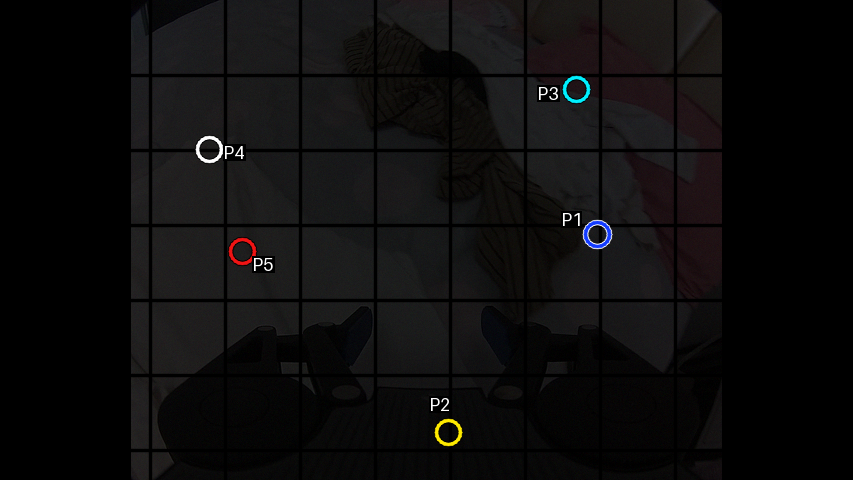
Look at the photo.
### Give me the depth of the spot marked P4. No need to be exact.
approx. 0.25m

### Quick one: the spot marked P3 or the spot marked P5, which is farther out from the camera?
the spot marked P3

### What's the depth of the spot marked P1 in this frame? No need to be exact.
approx. 0.33m

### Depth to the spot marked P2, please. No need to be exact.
approx. 0.05m

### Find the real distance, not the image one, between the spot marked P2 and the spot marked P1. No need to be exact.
approx. 0.37m

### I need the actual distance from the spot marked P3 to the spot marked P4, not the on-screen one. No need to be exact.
approx. 0.61m

